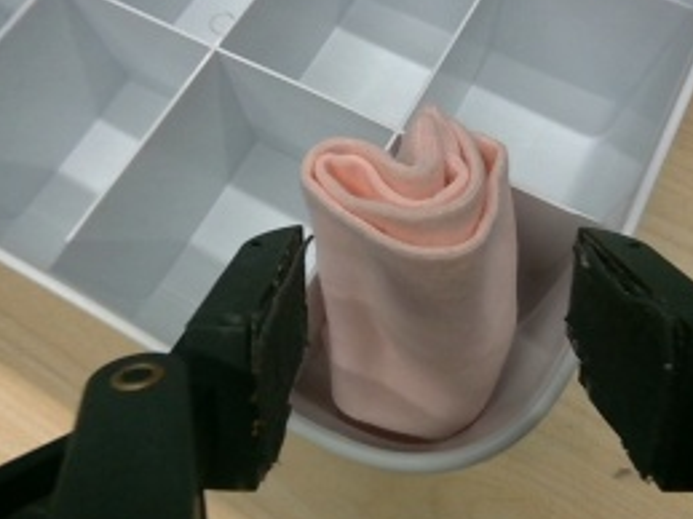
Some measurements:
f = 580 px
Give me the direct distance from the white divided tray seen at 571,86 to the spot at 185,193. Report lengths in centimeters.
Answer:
Approximately 14.7 centimeters
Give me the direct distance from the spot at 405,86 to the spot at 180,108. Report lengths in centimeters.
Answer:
Approximately 9.3 centimeters
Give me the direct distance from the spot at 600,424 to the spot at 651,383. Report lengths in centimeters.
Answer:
Approximately 12.8 centimeters
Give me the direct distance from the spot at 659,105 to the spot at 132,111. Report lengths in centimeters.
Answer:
Approximately 19.0 centimeters
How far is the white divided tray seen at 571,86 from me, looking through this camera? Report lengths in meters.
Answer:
Approximately 0.214 meters
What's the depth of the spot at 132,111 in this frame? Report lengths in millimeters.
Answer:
Approximately 234 millimeters
